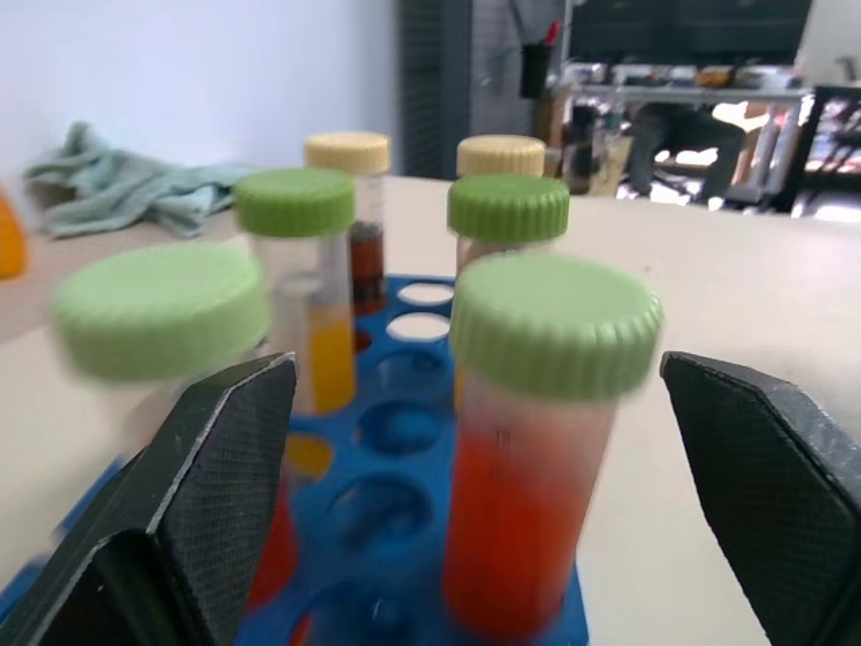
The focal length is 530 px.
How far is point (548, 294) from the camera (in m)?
0.09
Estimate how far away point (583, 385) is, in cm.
8.2
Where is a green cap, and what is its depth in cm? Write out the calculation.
Location: (545, 326)
Endpoints: (454, 309), (656, 344)
Size in pixels = sqrt((656 - 454)^2 + (344 - 309)^2) = 205 px
True size ≈ 3.4 cm
Depth = focal length * true size / size in pixels = 530 * 3.4 / 205 = 8.8 cm
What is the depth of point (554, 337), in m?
0.08
